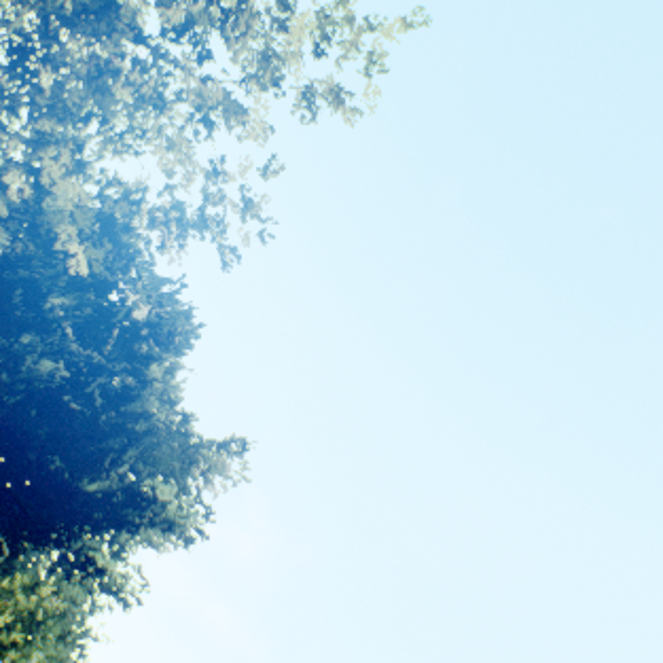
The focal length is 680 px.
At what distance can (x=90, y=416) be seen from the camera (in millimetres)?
47739

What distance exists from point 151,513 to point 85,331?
554 inches

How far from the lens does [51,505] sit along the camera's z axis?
48.3 metres

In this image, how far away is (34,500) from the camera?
171 ft

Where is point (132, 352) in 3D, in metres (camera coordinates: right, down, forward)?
(-15.17, 1.52, 48.69)

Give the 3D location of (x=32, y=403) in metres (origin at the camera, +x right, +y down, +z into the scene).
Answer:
(-21.49, 5.09, 45.63)

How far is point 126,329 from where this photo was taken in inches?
1946

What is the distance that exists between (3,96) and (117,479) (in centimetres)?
3897

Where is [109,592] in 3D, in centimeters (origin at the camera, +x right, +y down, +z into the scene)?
(-1556, 1768, 4534)

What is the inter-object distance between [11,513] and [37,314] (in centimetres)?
2068

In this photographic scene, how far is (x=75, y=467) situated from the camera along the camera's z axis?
51.5m

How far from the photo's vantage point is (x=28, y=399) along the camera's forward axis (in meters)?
44.9

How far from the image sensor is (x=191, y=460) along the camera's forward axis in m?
49.8

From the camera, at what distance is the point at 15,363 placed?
1705 inches

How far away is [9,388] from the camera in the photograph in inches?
1834

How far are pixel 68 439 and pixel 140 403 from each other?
21.4ft

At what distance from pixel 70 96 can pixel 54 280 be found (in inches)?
1173
